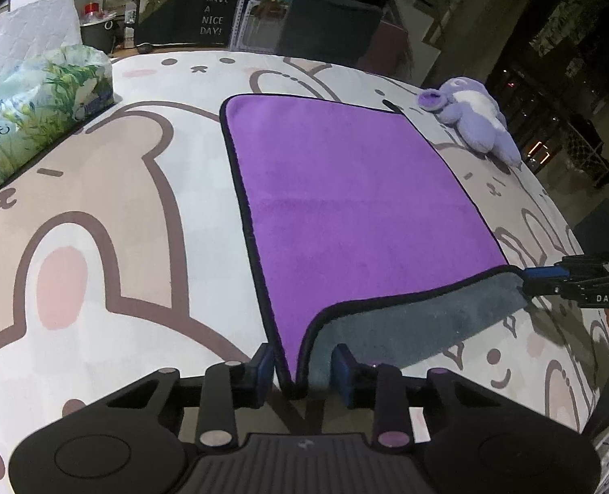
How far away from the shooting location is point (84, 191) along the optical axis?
196 millimetres

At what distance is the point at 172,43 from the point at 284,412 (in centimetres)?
208.0

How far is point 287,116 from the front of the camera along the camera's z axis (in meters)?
0.32

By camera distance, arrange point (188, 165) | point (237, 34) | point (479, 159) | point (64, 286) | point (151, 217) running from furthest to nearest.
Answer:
point (237, 34) > point (479, 159) > point (188, 165) > point (151, 217) > point (64, 286)

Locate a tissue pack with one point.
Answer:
(38, 111)

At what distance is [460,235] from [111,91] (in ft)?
1.36

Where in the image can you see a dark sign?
(214, 14)

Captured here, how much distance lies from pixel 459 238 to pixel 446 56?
9.903ft

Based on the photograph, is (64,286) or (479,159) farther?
(479,159)

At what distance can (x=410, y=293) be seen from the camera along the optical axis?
225mm

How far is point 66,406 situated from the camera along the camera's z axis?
0.370 feet

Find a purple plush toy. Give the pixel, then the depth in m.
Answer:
[475, 119], 0.439 m

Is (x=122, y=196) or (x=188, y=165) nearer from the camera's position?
(x=122, y=196)

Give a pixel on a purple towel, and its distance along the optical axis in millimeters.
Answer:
(346, 196), 266 millimeters

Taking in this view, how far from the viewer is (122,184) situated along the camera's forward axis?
0.21m

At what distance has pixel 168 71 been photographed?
0.34m

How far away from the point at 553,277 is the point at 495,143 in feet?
1.06

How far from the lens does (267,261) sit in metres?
0.20

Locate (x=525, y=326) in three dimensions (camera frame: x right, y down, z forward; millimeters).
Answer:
(246, 80, 260)

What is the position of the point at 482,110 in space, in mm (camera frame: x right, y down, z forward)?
(331, -269, 457)

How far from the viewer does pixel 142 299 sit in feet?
0.55
